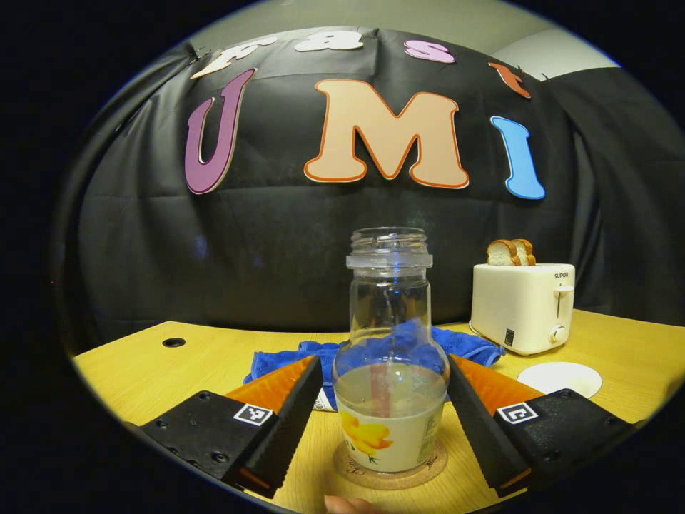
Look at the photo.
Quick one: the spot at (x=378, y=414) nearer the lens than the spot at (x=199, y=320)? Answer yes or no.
Yes.

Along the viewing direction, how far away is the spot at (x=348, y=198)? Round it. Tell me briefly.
It's roughly 16 in from the lens.

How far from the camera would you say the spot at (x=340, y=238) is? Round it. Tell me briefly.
Maybe 16 in.

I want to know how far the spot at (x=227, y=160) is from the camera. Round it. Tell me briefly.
16 in.

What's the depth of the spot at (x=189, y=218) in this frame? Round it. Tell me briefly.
The depth is 17 in.

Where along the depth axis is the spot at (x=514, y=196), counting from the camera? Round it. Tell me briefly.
Its depth is about 16 in.

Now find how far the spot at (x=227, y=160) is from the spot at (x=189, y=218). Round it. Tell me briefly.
That's roughly 7 in.

